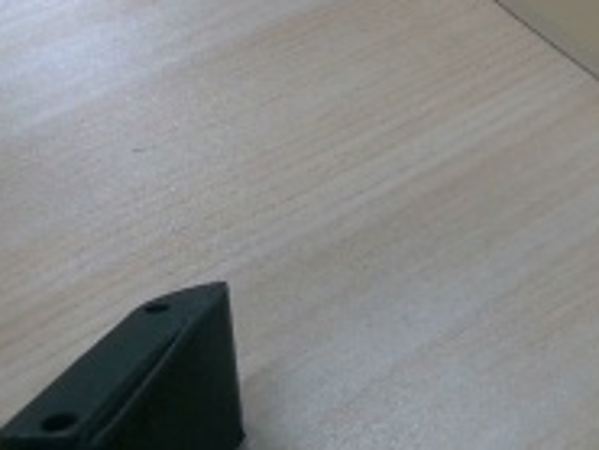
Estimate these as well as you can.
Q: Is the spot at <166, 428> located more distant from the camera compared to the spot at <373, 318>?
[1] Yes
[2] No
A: 2
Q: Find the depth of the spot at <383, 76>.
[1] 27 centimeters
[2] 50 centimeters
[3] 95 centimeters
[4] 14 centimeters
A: 4
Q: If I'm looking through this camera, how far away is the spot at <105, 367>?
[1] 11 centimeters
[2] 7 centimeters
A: 2
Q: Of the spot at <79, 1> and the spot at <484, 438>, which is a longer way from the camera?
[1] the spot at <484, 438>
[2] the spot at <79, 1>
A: 2
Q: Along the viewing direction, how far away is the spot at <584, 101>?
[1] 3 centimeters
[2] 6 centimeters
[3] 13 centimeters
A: 3
